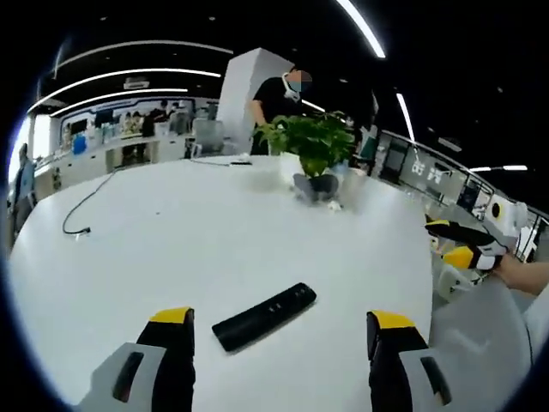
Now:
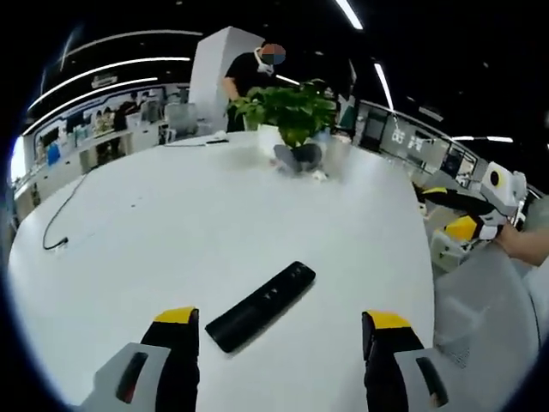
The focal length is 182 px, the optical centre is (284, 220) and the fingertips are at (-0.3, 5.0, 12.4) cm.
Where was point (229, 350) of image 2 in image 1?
[230, 349]
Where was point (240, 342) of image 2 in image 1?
[241, 343]
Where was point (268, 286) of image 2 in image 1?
[272, 300]
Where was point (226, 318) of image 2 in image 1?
[233, 321]
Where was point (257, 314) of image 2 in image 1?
[260, 323]
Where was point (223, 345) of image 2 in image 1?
[225, 344]
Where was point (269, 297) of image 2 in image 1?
[272, 310]
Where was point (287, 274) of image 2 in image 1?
[291, 292]
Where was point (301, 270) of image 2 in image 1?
[304, 291]
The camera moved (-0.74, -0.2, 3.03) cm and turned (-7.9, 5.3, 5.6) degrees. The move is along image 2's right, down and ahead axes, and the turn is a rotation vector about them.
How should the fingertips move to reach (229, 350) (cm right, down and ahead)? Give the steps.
Match in image 1: (230, 349)
Lens distortion: too large to triangulate
Depth by eye ≈ 13.7 cm
Right of the camera ≈ -5.3 cm
Down from the camera ≈ 12.6 cm
Offset = (right, down, depth) - fingertips = (-5.3, 12.6, 13.7) - (-0.3, 5.0, 12.4) = (-5.0, 7.6, 1.3) cm
Would the fingertips close on that exact spot? no
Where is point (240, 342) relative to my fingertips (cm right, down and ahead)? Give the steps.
Match in image 1: (241, 343)
Lens distortion: too large to triangulate
Depth by eye ≈ 14.8 cm
Right of the camera ≈ -4.3 cm
Down from the camera ≈ 12.2 cm
Offset = (right, down, depth) - fingertips = (-4.3, 12.2, 14.8) - (-0.3, 5.0, 12.4) = (-4.0, 7.2, 2.4) cm
Would the fingertips close on that exact spot? no
